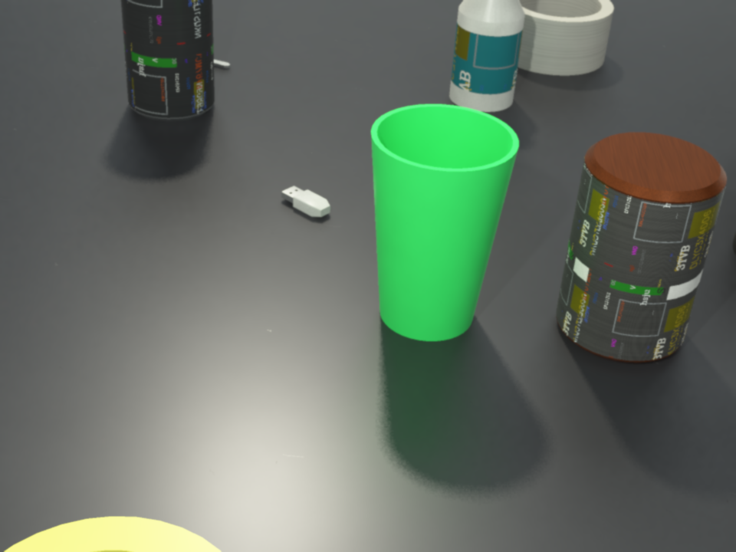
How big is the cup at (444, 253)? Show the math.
Real size ≈ 13.0 cm
Endpoints: (444, 105), (444, 339)
Size in the image = 339 − 105 = 234 px
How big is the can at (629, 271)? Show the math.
Real size ≈ 12.6 cm
Endpoints: (608, 358), (664, 135)
Size in the image = √((664 − 608)² + (358 − 135)²) = 230 px
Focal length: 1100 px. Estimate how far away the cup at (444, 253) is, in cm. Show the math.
Depth = focal length × real size / size in the image = 1100 × 13.0 / 234 = 61.1 cm
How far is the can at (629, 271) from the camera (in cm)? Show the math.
Depth = focal length × real size / size in the image = 1100 × 12.6 / 230 = 60.3 cm
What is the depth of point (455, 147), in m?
0.617
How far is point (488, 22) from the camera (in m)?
0.833
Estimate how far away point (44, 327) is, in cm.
60.9
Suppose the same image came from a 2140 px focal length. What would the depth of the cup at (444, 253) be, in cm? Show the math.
Depth = focal length × real size / size in the image = 2140 × 13.0 / 234 = 118.9 cm
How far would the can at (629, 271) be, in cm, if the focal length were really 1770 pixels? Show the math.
Depth = focal length × real size / size in the image = 1770 × 12.6 / 230 = 97.0 cm
